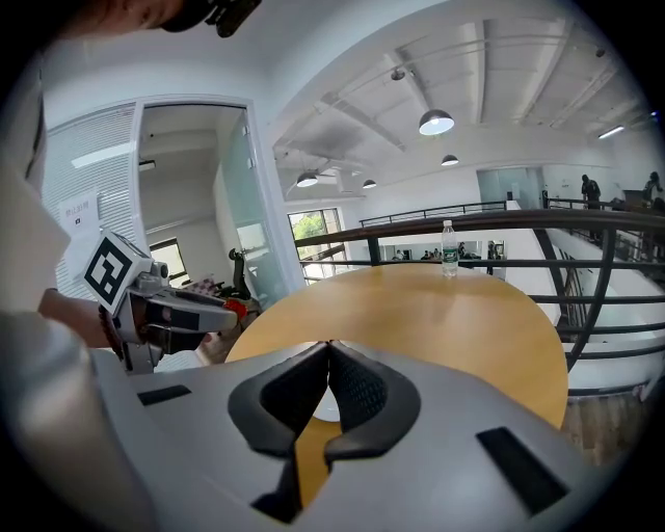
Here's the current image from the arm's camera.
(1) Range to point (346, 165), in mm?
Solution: About 4231 mm from the camera.
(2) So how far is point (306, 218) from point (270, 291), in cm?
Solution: Approximately 453.3 cm.
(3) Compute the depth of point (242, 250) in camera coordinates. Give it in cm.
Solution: Roughly 191.6 cm from the viewpoint.
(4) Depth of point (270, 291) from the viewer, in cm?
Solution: Approximately 164.3 cm.
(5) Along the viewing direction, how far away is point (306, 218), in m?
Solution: The depth is 5.722 m.
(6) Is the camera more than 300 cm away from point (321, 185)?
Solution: yes
